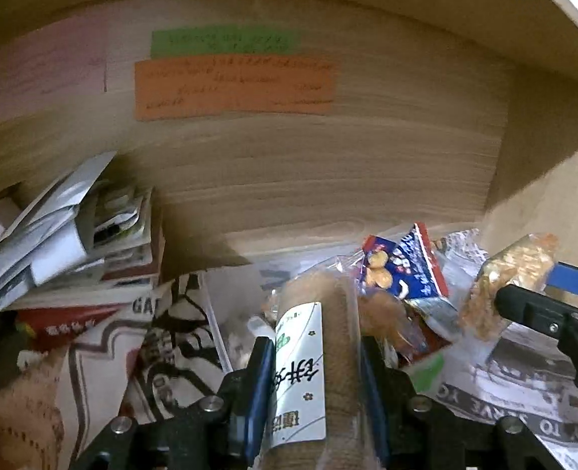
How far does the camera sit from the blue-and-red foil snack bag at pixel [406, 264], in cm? 28.9 cm
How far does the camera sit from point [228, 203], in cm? 33.6 cm
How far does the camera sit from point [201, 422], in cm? 6.8 cm
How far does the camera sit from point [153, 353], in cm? 25.1 cm
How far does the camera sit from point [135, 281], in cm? 22.8 cm
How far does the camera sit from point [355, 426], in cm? 8.1 cm
